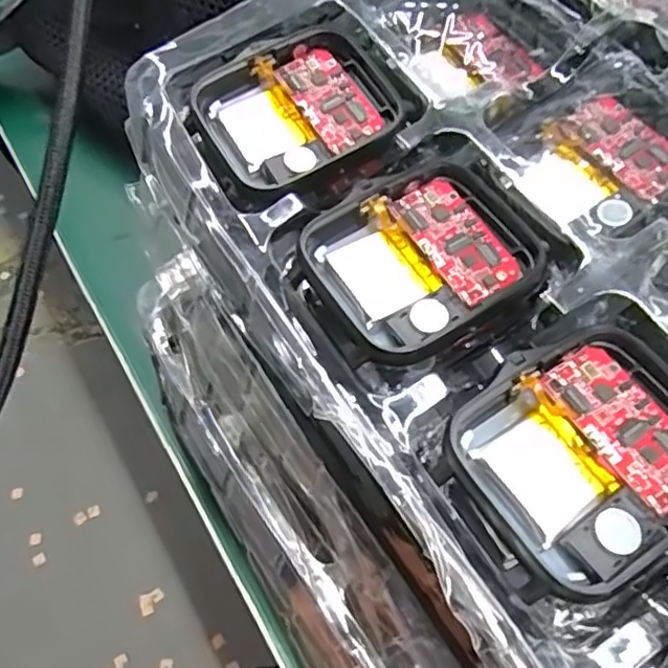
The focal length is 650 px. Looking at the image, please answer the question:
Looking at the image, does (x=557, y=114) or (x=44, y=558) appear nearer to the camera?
(x=557, y=114)

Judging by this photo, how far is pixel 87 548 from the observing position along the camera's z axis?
3.047 feet

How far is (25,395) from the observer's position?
1061 mm

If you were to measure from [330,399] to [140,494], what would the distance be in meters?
0.910

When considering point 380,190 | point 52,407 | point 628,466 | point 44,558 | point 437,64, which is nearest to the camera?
point 628,466

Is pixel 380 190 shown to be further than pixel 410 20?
No

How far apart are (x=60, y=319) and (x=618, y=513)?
1.133 metres

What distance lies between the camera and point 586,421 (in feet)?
0.381

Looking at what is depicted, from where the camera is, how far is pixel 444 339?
125 millimetres

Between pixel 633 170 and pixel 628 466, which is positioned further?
pixel 633 170

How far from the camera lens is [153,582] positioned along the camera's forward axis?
0.917 meters

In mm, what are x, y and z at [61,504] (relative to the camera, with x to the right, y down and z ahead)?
(-398, 248, 955)

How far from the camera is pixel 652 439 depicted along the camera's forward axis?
0.114m

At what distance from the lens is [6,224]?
1221 millimetres

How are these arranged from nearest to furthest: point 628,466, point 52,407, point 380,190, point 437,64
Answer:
point 628,466 → point 380,190 → point 437,64 → point 52,407

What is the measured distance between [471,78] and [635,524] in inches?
4.39

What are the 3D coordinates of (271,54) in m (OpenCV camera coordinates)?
(-0.015, -0.068, 0.158)

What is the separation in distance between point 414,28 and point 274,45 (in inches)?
1.44

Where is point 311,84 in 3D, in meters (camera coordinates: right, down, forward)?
(-0.005, -0.060, 0.158)

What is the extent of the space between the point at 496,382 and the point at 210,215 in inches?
2.75

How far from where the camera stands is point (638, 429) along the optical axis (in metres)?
0.115

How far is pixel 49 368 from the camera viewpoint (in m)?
1.077
